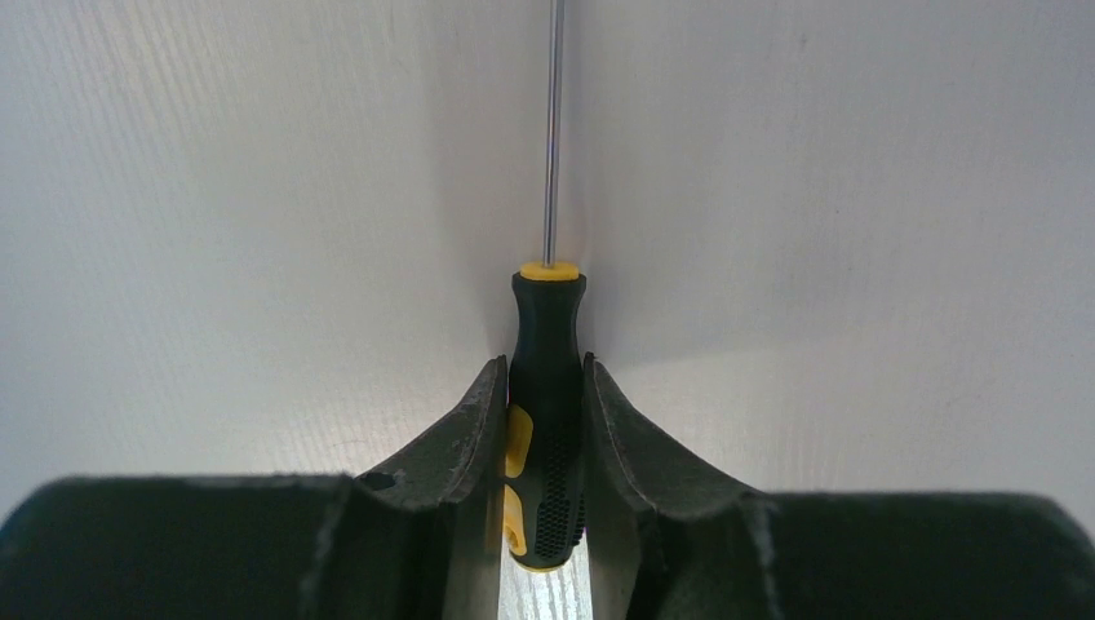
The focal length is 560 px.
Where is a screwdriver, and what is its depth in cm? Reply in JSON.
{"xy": [545, 510], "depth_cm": 13.8}
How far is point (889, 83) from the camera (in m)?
0.125
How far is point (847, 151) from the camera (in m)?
0.130
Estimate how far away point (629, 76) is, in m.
0.127
